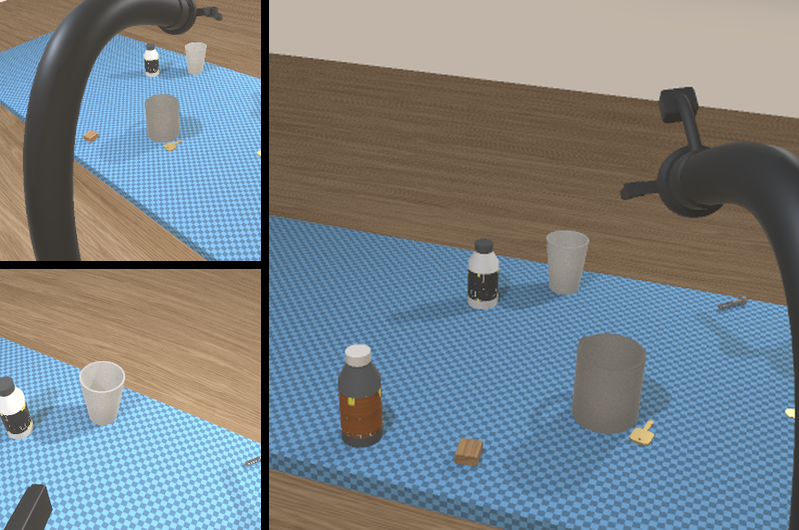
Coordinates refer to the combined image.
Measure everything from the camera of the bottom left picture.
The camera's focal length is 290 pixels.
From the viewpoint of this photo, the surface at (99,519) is 39 centimeters away.
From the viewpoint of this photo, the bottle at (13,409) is 43 centimeters away.
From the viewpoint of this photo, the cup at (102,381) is 50 centimeters away.
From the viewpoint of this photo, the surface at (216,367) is 174 centimeters away.
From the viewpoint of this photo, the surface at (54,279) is 246 centimeters away.
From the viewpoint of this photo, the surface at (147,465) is 46 centimeters away.
